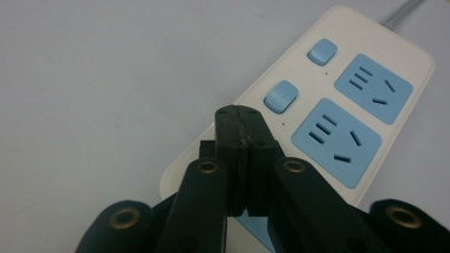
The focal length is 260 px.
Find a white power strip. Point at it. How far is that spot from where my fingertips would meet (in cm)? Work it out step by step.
Where the fingertips would meet: at (232, 127), depth ≈ 11.2 cm
White power strip: at (340, 113), depth ≈ 12.5 cm
Ahead = object depth − fingertip depth = 12.5 − 11.2 = 1.3 cm
Right of the fingertips ≈ 5.4 cm
Down from the fingertips ≈ -0.6 cm
Distance = √(ahead² + right² + down²) = √(1.3² + 5.4² + (-0.6)²) = 5.6 cm
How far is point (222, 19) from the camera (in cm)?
19.0
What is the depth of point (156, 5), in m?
0.193
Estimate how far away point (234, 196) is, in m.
0.078
